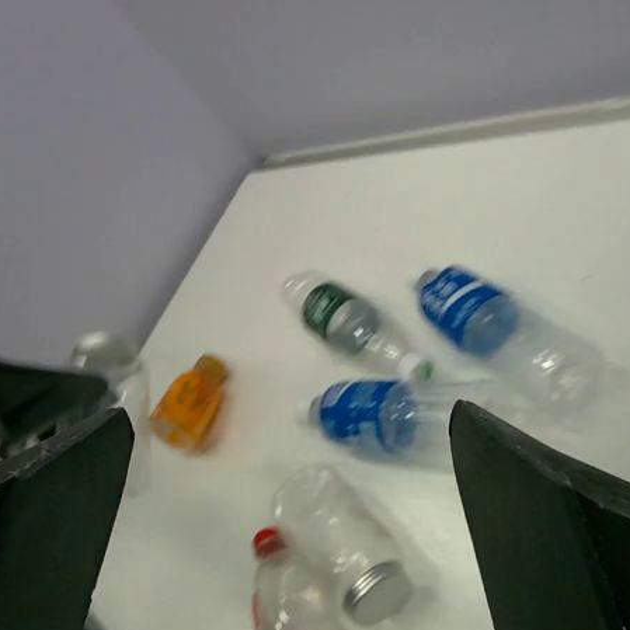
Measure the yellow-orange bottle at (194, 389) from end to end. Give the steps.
Actual size: about 12.1 cm
Endpoints: (173, 447), (207, 355)
Apparent size = sqrt((207 - 173)^2 + (447 - 355)^2) = 98 px
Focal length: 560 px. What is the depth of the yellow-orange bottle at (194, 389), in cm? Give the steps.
Distance from the camera = focal length * actual size / apparent size = 560 * 12.1 / 98 = 69.1 cm
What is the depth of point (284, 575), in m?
0.51
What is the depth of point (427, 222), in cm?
65.0
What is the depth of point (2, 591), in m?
0.09
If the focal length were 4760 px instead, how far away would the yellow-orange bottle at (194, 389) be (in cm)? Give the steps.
Distance from the camera = focal length * actual size / apparent size = 4760 * 12.1 / 98 = 587.7 cm
